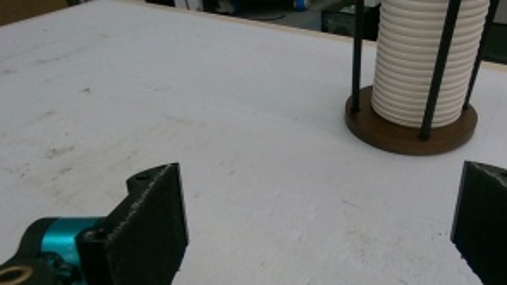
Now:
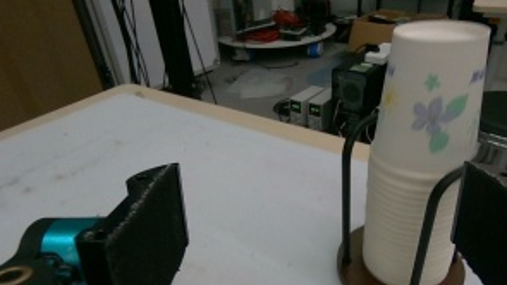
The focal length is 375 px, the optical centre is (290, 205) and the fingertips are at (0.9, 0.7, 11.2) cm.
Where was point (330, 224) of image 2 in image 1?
[334, 89]
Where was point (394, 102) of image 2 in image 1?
out of view
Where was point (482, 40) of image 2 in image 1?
out of view
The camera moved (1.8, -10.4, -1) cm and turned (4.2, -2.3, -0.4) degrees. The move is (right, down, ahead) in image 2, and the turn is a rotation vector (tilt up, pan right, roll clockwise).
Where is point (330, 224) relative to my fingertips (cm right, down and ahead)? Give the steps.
Match in image 1: (334, 89)
Lens distortion: small
With the camera's turn undone = (334, 89) rotated by (-4.2, 2.3, 0.4) degrees = (349, 118)
Parallax in y = 118 - 224 = -106 px
Pixels from centre = 118 - 205 = -87 px
Depth = (focal length * move down - pixels from centre * move ahead) / parallax = (375 * (-10.4) - (-87) * (-1)) / (-106) = (-3900 - 87) / (-106) = -3987 / (-106) = 37.6 cm
Right of the camera = (x - centre x) * depth / focal length = (330 - 290) * 37.6 / 375 = 4.0 cm
Down from the camera = (y - centre y) * depth / focal length = (224 - 205) * 37.6 / 375 = 1.9 cm
From the fingertips = (right, down, depth) - fingertips = (4.0, 1.9, 37.6) - (0.9, 0.7, 11.2) = (3.1, 1.2, 26.4) cm
Would closing now pinch that exact spot? no
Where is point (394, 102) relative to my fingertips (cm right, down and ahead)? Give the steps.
Match in image 1: out of view, so can't triangulate
Depth: about 22.9 cm
Right of the camera = (x - centre x) * depth / focal length = (394 - 290) * 22.9 / 375 = 6.4 cm
Down from the camera = (y - centre y) * depth / focal length = (102 - 205) * 22.9 / 375 = -6.3 cm
From the fingertips = (right, down, depth) - fingertips = (6.4, -6.3, 22.9) - (0.9, 0.7, 11.2) = (5.5, -7.0, 11.7) cm
Would closing now pinch that exact spot? no
